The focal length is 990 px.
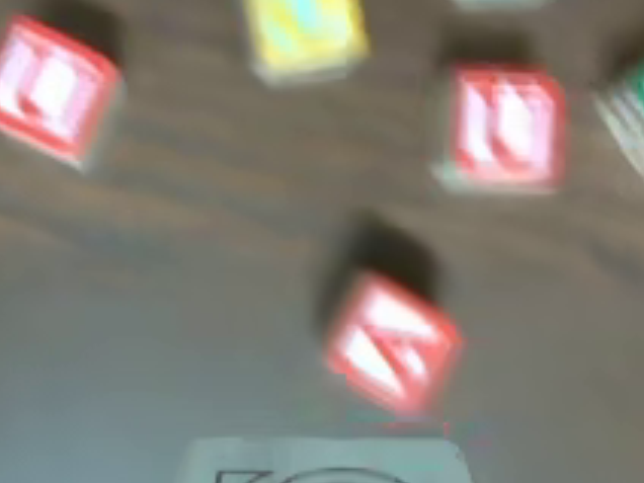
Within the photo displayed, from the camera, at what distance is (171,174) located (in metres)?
0.31

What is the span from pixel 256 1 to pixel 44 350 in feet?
0.41

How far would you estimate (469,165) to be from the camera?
0.29 m

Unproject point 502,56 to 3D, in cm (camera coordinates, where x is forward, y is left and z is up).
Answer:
(32.4, -5.8, 6.0)

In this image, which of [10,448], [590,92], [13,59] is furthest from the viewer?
[590,92]

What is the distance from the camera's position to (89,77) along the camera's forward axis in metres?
0.28

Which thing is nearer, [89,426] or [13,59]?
[13,59]

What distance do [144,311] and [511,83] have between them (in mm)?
132

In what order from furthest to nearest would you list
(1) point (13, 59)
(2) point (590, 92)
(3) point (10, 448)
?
(2) point (590, 92), (3) point (10, 448), (1) point (13, 59)

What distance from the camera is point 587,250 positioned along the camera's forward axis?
12.82 inches

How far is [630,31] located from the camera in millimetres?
328

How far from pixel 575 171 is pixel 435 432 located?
97 millimetres

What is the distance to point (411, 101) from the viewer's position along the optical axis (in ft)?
1.05

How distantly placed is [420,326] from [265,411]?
0.200ft

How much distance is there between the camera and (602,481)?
325 mm

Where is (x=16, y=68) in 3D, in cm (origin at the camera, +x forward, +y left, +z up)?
(27.8, 8.6, 4.8)

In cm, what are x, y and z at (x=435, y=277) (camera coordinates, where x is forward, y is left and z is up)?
(32.1, -3.7, -1.2)

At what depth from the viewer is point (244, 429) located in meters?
0.31

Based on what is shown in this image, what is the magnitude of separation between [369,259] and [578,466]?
9.8cm

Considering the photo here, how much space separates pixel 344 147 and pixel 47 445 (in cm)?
13.3

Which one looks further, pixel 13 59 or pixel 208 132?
pixel 208 132

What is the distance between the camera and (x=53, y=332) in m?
0.31
